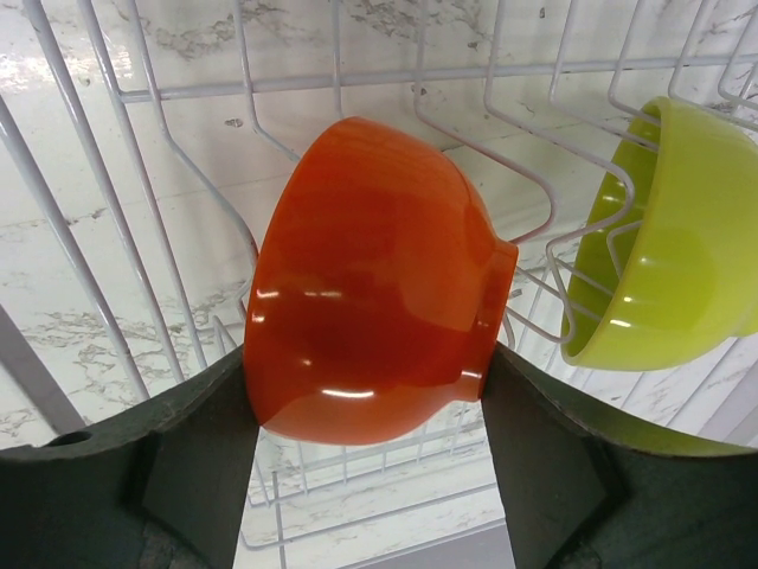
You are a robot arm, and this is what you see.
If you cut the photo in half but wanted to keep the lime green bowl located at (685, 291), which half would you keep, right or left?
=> right
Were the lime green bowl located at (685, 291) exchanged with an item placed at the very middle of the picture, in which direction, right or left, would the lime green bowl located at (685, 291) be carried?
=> left
